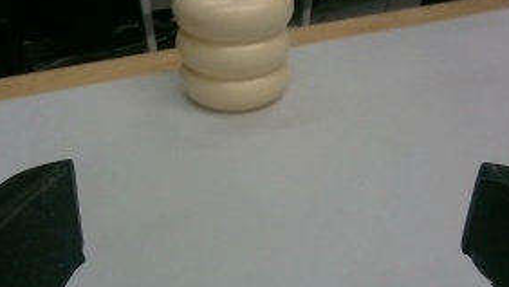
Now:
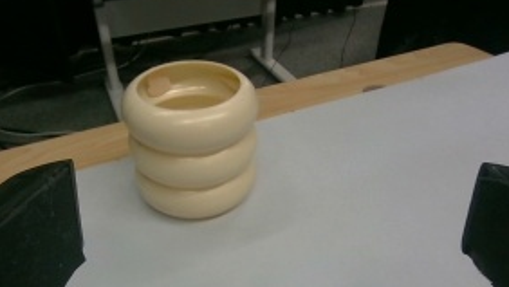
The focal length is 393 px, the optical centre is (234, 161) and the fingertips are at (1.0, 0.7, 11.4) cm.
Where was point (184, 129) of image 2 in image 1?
[226, 17]
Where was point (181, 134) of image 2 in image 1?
[224, 21]
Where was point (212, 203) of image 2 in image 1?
[247, 95]
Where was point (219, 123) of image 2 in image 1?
[257, 13]
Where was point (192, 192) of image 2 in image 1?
[230, 82]
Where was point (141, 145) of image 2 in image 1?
[189, 37]
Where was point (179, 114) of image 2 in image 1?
[223, 3]
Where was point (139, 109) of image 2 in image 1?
[188, 0]
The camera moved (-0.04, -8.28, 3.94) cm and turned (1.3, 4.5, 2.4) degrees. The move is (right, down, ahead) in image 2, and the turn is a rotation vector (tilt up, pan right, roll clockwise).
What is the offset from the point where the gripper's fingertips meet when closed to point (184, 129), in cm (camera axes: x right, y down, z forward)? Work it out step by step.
In image 1: (226, 17)
Lens distortion: small
With the camera's turn undone = (226, 17) rotated by (-1.3, -4.5, -2.4) degrees = (189, 27)
Disparity in y = 27 - 129 = -102 px
Pixels from centre = 27 - 161 = -134 px
Depth = (focal length * move down - pixels from centre * move ahead) / disparity = (393 * (-8.28) - (-134) * 3.94) / (-102) = (-3254.04 - (-527.96)) / (-102) = -2726.08 / (-102) = 26.7 cm
Right of the camera = (x - centre x) * depth / focal length = (184 - 234) * 26.7 / 393 = -3.4 cm
Down from the camera = (y - centre y) * depth / focal length = (129 - 161) * 26.7 / 393 = -2.2 cm
Offset = (right, down, depth) - fingertips = (-3.4, -2.2, 26.7) - (1.0, 0.7, 11.4) = (-4.4, -2.9, 15.3) cm
Would the fingertips close on that exact spot? no
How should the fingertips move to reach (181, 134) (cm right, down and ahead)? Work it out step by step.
In image 1: (224, 21)
Lens distortion: small
With the camera's turn undone = (224, 21) rotated by (-1.3, -4.5, -2.4) degrees = (188, 31)
Disparity in y = 31 - 134 = -103 px
Pixels from centre = 31 - 161 = -130 px
Depth = (focal length * move down - pixels from centre * move ahead) / disparity = (393 * (-8.28) - (-130) * 3.94) / (-103) = (-3254.04 - (-512.2)) / (-103) = -2741.84 / (-103) = 26.6 cm
Right of the camera = (x - centre x) * depth / focal length = (181 - 234) * 26.6 / 393 = -3.6 cm
Down from the camera = (y - centre y) * depth / focal length = (134 - 161) * 26.6 / 393 = -1.8 cm
Offset = (right, down, depth) - fingertips = (-3.6, -1.8, 26.6) - (1.0, 0.7, 11.4) = (-4.6, -2.5, 15.2) cm
Would the fingertips close on that exact spot? no
